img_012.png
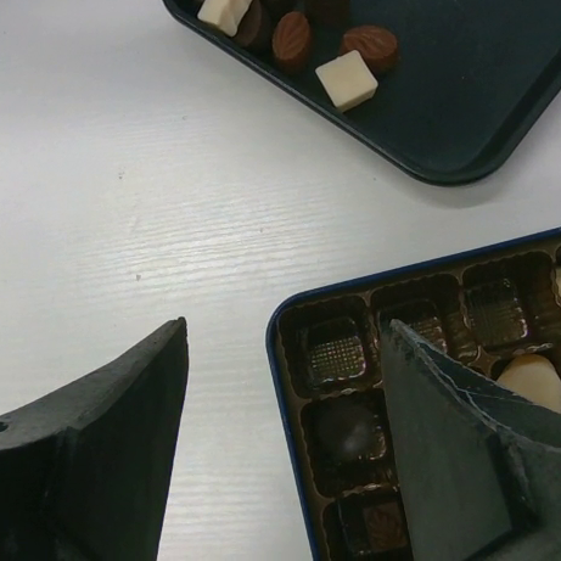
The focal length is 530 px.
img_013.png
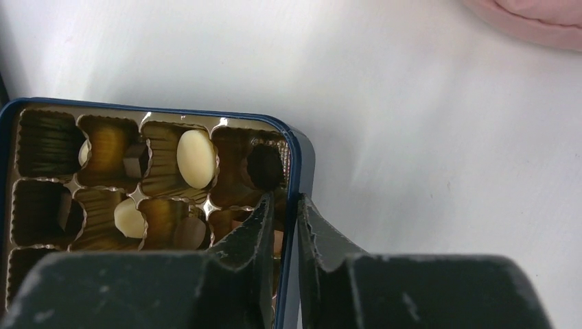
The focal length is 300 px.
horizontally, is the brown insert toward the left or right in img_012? right
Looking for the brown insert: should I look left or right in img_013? left
